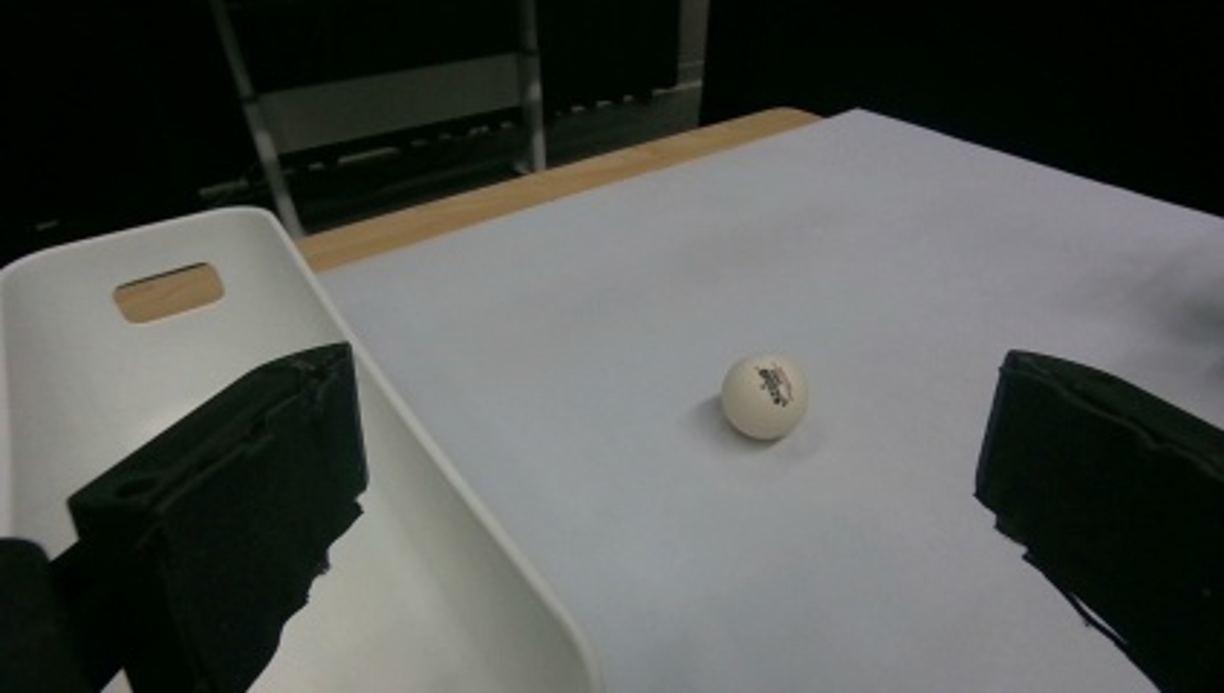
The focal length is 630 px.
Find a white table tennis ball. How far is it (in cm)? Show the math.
Position in the image: (763, 382)
Edges: (723, 397), (806, 397)
Size in pixels = 806 − 723 = 83 px
Actual size ≈ 3.7 cm
Depth = focal length × actual size ÷ size in pixels = 630 × 3.7 ÷ 83 = 28.1 cm
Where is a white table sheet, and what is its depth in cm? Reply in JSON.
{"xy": [792, 567], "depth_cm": 24.4}
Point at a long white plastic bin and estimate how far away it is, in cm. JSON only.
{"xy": [431, 613], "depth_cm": 22.5}
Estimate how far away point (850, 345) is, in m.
0.357
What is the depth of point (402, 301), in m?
0.382
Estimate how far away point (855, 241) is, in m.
0.454
